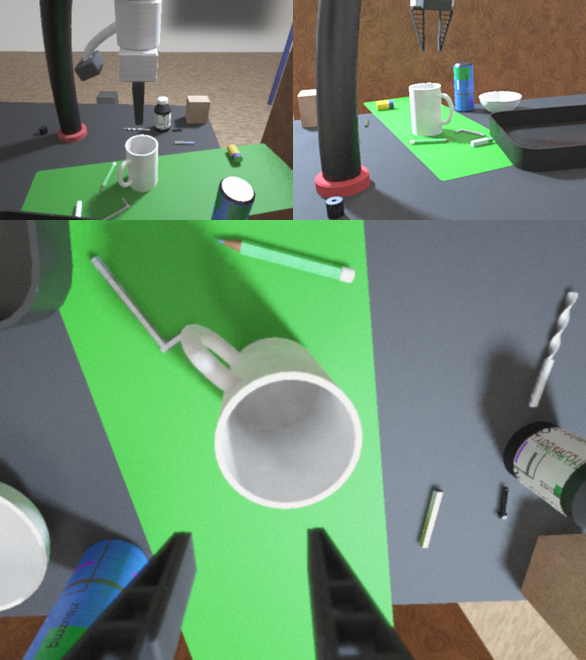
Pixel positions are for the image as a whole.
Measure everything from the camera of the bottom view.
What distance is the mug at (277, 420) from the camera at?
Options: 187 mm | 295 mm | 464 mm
295 mm
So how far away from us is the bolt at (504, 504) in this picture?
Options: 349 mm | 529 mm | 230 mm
349 mm
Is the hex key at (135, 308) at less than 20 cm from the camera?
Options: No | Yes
No
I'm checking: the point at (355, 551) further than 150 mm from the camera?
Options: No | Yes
Yes
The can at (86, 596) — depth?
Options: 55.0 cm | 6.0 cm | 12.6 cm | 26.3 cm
26.3 cm
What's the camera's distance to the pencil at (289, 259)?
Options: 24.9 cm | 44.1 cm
24.9 cm
